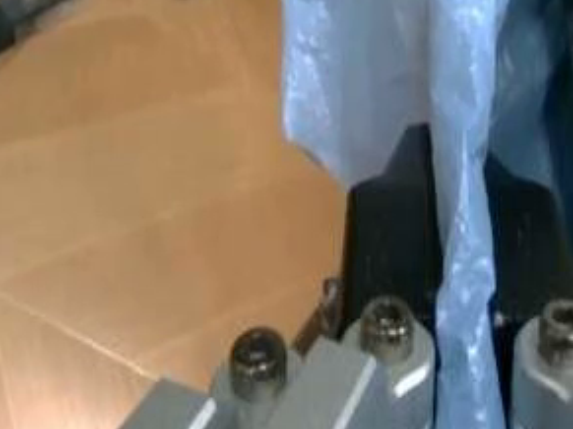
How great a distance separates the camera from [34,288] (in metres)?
0.87

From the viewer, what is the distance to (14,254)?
879mm

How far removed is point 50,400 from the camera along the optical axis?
83.1 cm

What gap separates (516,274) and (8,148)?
928 millimetres

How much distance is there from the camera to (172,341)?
0.89 m

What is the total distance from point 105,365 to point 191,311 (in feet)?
0.39

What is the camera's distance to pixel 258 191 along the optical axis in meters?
1.00

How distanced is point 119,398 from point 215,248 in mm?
200

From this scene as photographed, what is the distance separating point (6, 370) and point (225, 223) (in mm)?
309

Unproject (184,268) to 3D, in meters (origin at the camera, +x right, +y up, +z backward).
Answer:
(-0.138, -0.057, -0.928)

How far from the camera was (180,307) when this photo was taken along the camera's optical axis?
908mm

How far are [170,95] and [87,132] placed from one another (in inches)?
5.04

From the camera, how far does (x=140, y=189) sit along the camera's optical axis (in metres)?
0.95

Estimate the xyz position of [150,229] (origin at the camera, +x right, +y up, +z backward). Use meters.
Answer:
(-0.186, -0.015, -0.936)

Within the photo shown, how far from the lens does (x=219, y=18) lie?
108.7 cm

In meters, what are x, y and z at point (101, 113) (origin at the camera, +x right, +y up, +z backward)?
(-0.265, 0.112, -0.976)

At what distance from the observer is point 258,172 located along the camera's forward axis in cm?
101.0
